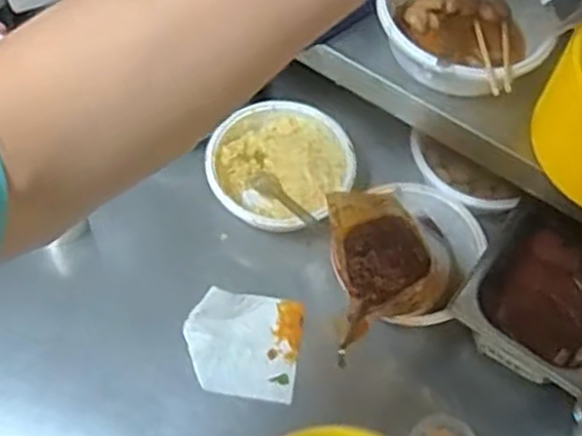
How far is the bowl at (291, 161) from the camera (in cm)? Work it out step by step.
Edge pixels: (204, 167), (357, 167)
Real size ≈ 18.3 cm
Size in the image = 357 - 204 = 153 px
Focal length ≈ 790 px
Depth = focal length · real size / size in the image = 790 · 18.3 / 153 = 94.5 cm
